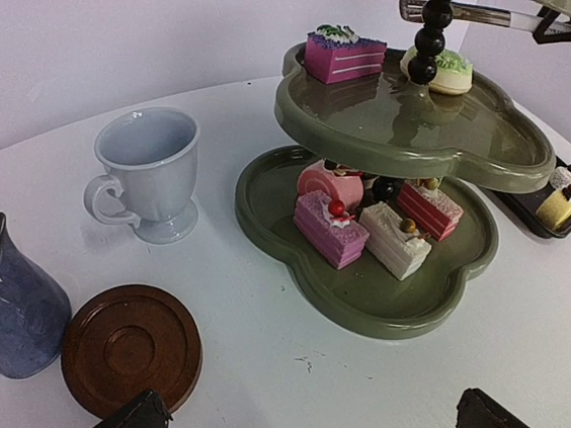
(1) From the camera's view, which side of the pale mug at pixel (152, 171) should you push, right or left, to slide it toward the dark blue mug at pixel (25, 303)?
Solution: Right
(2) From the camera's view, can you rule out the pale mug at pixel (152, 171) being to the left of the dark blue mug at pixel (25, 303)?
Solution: Yes
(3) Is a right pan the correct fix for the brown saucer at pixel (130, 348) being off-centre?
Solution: No
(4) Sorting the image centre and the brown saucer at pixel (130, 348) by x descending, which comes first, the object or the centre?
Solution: The centre
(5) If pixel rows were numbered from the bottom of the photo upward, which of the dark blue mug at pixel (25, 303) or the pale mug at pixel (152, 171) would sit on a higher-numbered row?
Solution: The pale mug
